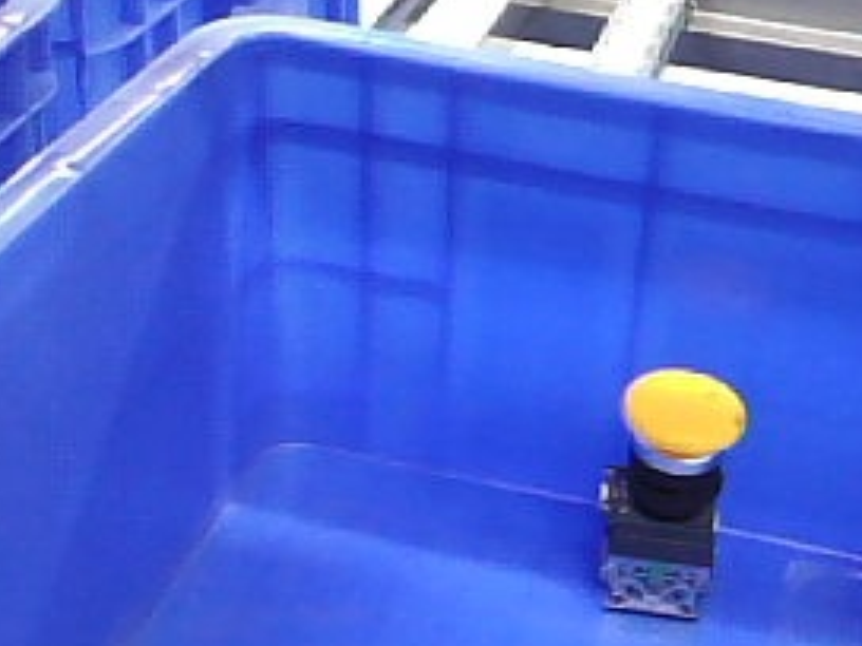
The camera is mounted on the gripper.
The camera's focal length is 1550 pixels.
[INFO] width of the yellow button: 4 centimeters.
